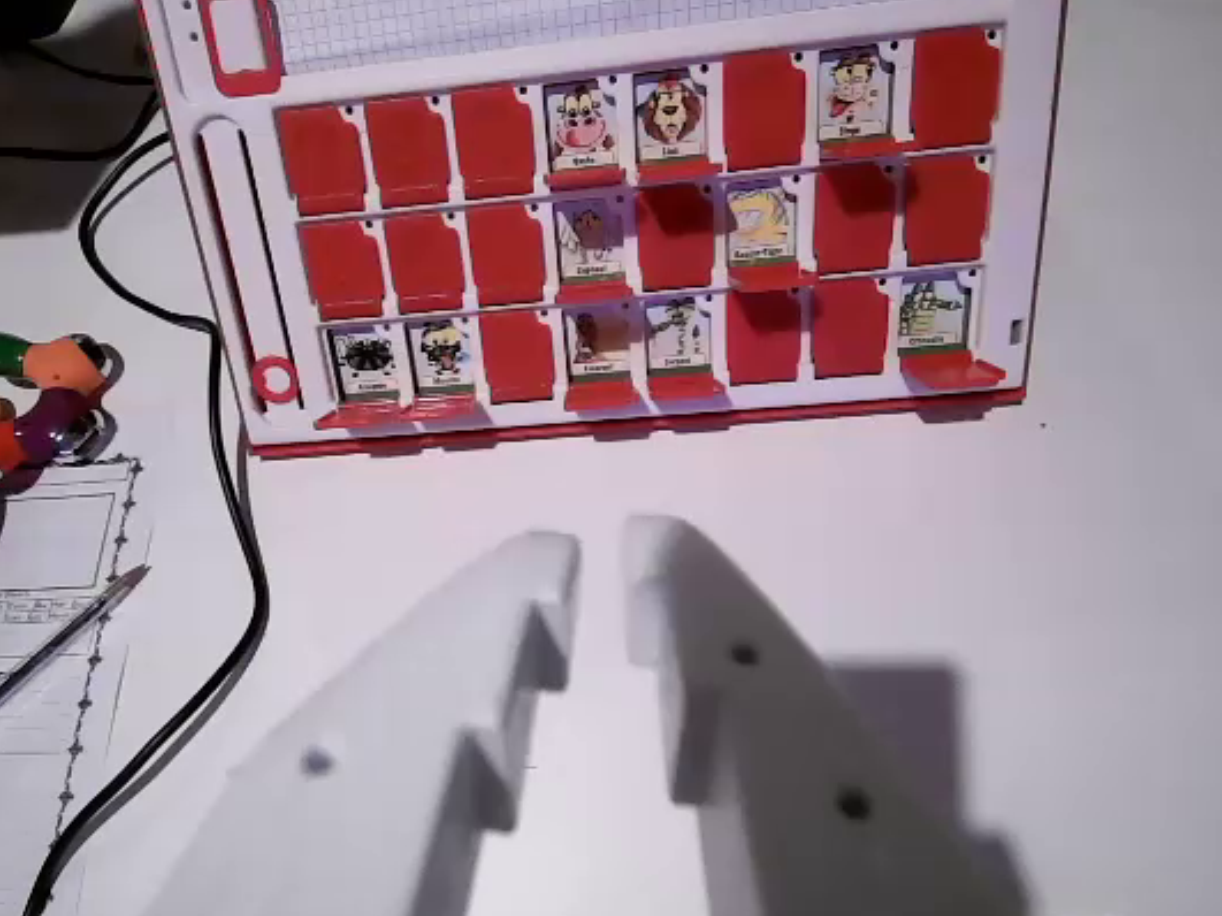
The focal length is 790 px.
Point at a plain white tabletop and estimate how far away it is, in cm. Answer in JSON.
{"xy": [1082, 627], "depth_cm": 27.3}
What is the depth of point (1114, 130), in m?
0.35
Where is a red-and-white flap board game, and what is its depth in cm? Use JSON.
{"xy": [599, 189], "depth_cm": 28.8}
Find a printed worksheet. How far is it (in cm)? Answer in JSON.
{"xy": [1, 627], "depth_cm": 32.2}
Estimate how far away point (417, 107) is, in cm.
28.1
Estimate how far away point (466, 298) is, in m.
0.30
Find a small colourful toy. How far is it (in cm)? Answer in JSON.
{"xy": [51, 422], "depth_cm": 34.0}
